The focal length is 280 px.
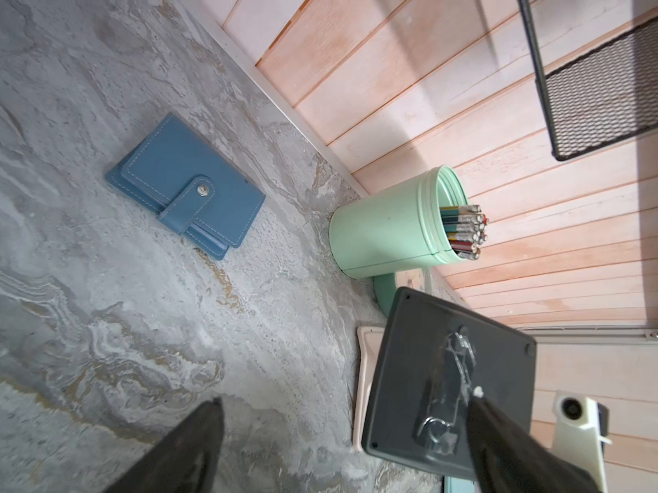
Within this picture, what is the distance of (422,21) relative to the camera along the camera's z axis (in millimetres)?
286

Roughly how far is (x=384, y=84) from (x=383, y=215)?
0.527 feet

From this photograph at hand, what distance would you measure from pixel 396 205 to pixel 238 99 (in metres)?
0.206

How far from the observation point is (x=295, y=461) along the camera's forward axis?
0.281m

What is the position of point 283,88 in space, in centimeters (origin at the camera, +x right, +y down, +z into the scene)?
(-6.0, -20.0, 38.2)

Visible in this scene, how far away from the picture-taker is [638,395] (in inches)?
22.65

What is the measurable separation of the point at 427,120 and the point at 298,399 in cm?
36.2

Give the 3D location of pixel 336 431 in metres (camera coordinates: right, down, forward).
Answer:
(0.009, 0.206, 0.323)

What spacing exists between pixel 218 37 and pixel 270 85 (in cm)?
7.0

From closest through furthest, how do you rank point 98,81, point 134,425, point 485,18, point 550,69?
point 134,425, point 98,81, point 485,18, point 550,69

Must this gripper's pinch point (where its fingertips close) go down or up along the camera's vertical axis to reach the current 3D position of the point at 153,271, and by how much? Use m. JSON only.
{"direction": "up", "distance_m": 0.033}

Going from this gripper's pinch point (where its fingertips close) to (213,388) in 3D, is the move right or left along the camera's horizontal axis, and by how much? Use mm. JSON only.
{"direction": "left", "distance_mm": 104}

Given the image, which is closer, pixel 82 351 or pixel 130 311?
pixel 82 351

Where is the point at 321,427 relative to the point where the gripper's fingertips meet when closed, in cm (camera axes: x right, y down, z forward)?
(-1.4, 14.1, 21.7)

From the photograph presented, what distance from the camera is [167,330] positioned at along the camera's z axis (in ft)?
0.745

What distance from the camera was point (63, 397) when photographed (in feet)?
0.597

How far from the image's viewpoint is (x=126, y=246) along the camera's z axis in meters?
0.219

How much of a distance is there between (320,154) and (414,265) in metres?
0.194

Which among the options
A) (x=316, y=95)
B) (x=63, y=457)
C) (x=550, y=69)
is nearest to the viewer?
(x=63, y=457)

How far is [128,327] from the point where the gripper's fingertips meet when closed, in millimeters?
192

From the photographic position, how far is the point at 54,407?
0.586 feet

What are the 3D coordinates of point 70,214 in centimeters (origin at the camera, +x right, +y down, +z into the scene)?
(-17.7, -2.1, 20.1)

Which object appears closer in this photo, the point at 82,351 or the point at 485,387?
the point at 82,351

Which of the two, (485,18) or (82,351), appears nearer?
(82,351)

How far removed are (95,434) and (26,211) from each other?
0.142 m

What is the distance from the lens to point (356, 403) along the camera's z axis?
0.344m

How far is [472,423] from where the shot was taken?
0.287 ft
